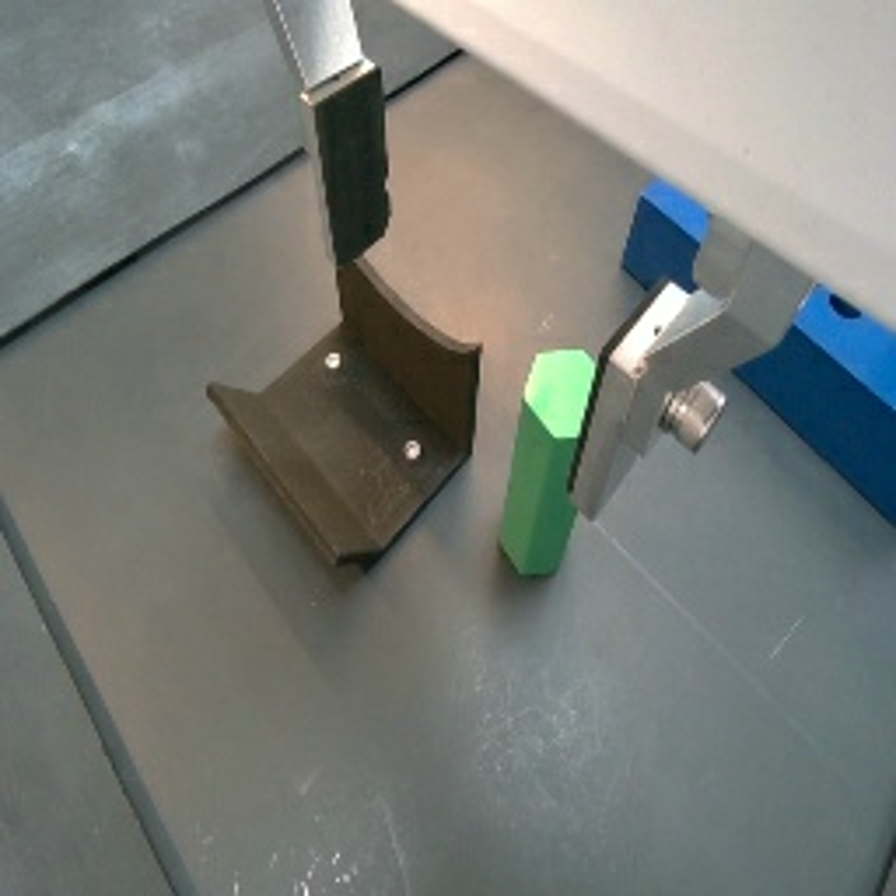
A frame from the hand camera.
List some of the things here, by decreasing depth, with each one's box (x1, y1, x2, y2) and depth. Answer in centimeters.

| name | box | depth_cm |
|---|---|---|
| blue block | [623, 182, 896, 522] | 32.1 |
| green hexagonal prism | [500, 350, 595, 574] | 26.4 |

